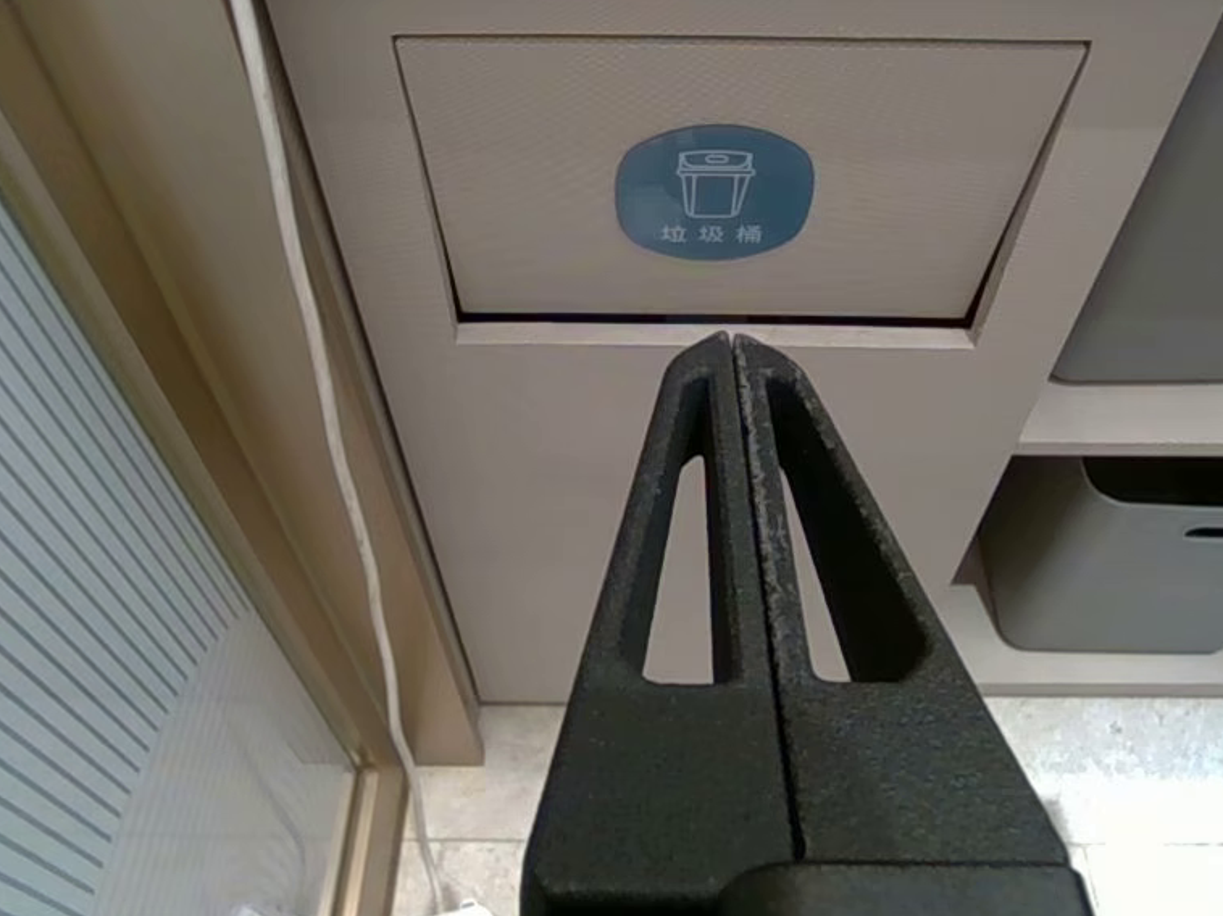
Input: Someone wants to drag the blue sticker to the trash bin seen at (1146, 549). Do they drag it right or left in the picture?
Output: right
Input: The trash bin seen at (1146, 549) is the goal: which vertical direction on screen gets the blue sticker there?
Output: down
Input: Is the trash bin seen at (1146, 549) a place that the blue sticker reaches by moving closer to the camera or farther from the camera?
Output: farther
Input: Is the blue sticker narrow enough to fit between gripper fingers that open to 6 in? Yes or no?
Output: Yes.
